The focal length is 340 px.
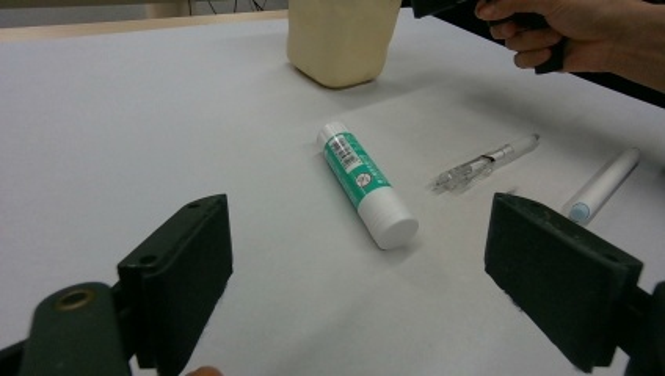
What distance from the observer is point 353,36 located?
0.297 metres

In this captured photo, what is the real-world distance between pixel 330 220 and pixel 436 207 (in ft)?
0.247

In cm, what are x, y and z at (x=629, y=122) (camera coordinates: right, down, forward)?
(33.9, -7.5, 38.5)

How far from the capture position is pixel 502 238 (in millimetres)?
90

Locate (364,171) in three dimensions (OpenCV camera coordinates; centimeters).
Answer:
(1.9, -1.0, 20.6)

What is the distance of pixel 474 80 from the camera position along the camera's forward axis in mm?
410

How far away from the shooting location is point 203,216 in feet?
0.254

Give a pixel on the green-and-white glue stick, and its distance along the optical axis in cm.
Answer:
[366,184], 20.0 cm

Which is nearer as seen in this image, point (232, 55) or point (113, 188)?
point (113, 188)

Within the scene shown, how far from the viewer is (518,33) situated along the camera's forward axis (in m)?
0.311

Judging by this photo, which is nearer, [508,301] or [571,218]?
[508,301]

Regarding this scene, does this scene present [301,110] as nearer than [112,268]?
No

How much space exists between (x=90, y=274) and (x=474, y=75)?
1.417ft

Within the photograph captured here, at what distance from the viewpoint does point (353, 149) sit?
22.1 centimetres

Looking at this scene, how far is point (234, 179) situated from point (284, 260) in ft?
0.231

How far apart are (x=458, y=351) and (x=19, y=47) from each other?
1.381 ft

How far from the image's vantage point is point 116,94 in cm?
27.2

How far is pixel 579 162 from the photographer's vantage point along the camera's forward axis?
0.304 meters
